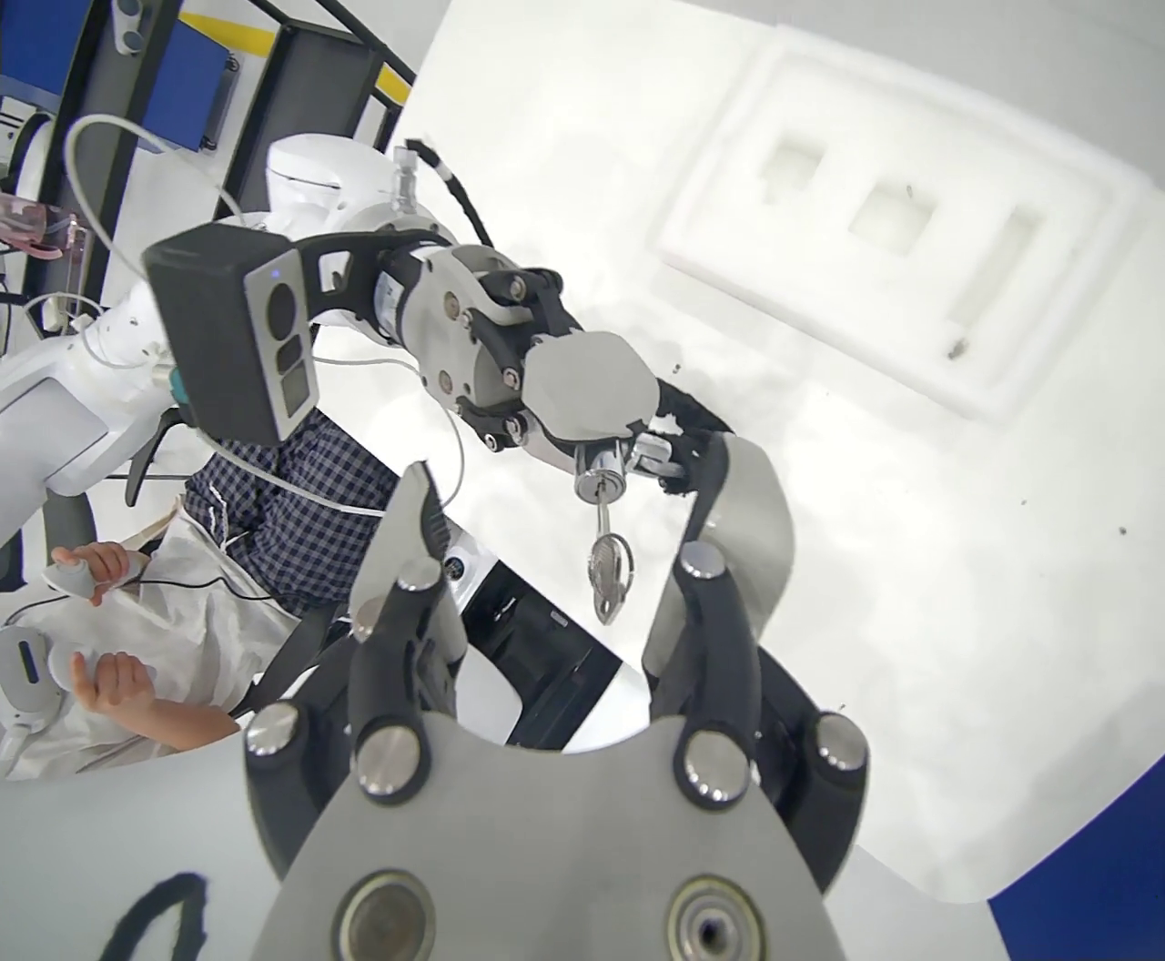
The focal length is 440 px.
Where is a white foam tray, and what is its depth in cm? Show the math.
Location: (884, 208)
Opposite edges: (835, 347), (966, 89)
Size in the image = √((966 - 835)² + (347 - 89)²) = 289 px
True size ≈ 21.6 cm
Distance from the camera = focal length × true size / size in the image = 440 × 21.6 / 289 = 32.9 cm
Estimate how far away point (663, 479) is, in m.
0.18
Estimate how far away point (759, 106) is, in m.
0.35
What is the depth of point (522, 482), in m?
0.51
